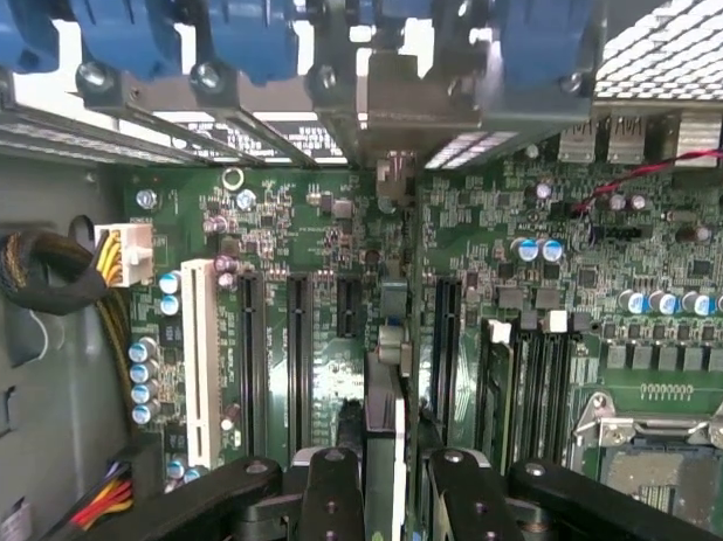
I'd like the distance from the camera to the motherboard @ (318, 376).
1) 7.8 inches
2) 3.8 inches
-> 1
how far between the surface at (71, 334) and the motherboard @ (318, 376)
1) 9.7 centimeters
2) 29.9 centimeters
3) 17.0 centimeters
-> 1
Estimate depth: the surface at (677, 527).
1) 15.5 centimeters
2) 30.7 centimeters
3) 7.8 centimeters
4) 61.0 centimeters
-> 3
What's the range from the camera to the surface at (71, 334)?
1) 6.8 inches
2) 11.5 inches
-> 1
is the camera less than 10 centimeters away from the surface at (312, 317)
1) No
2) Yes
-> 1
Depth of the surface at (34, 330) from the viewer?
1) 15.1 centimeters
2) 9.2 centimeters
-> 1
